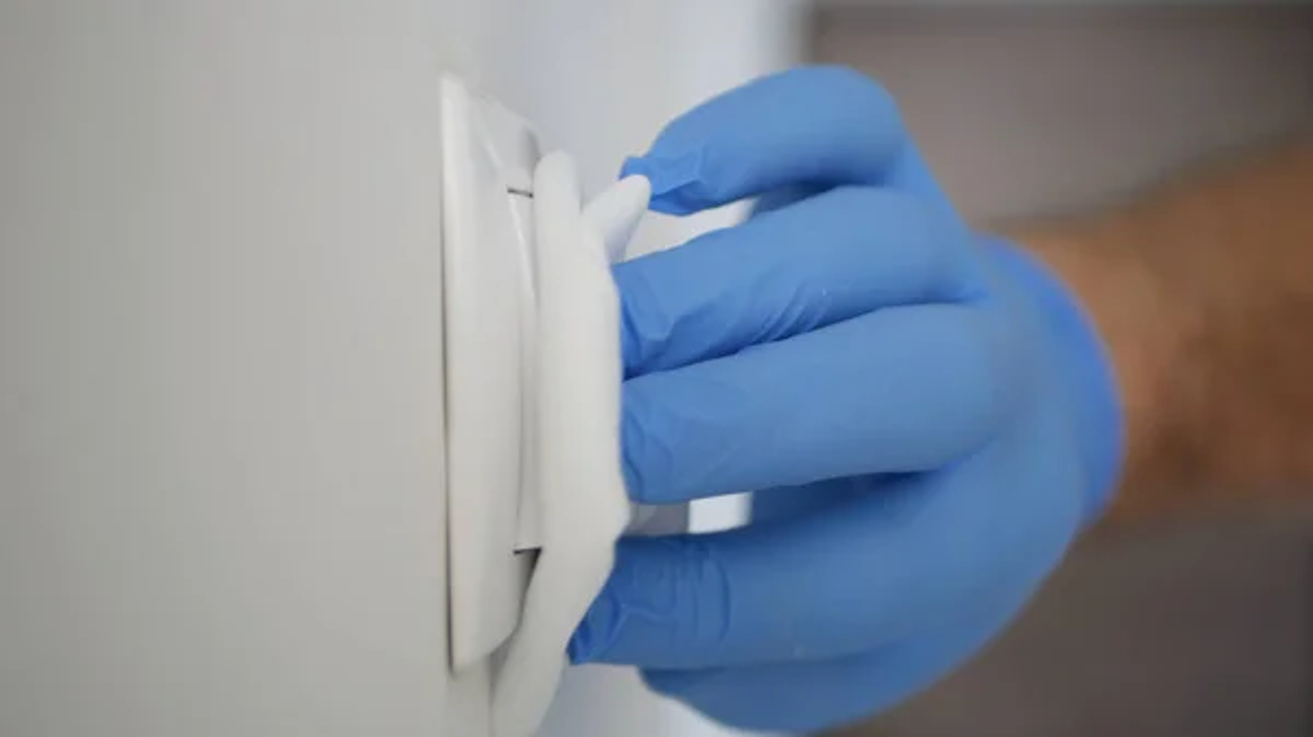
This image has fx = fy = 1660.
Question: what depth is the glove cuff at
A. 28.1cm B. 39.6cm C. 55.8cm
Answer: A

